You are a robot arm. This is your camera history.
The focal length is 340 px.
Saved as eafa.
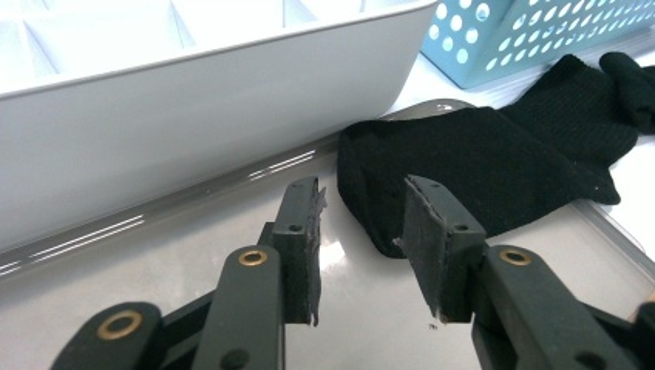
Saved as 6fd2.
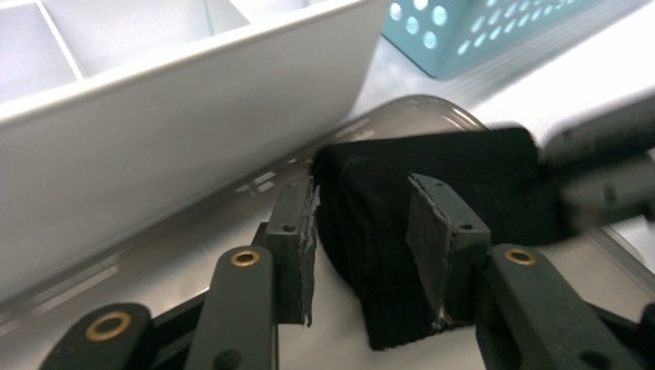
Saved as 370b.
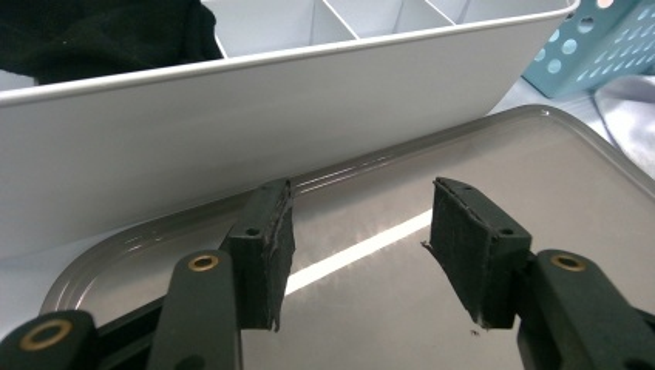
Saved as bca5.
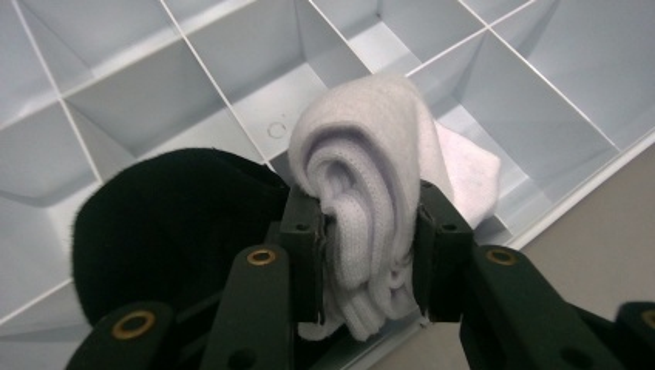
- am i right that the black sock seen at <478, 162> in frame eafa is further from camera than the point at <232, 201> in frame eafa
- Yes.
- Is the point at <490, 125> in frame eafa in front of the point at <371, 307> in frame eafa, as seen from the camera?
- No.
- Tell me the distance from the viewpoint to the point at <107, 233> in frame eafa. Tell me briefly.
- Around 0.145 meters.
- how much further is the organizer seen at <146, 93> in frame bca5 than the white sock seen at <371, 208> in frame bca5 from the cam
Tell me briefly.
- Close to 0.087 meters.
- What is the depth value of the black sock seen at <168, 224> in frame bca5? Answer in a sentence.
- That's 0.113 meters.
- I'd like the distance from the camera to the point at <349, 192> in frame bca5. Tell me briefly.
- Maybe 0.086 meters.
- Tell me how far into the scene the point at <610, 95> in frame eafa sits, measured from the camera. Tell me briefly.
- 0.238 meters.
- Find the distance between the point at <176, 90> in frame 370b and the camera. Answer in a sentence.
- That's 0.093 meters.
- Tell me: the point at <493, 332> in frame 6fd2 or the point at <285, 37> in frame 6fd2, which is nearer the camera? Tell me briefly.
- The point at <493, 332> in frame 6fd2, it seems.
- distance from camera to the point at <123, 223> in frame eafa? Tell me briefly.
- Around 0.147 meters.
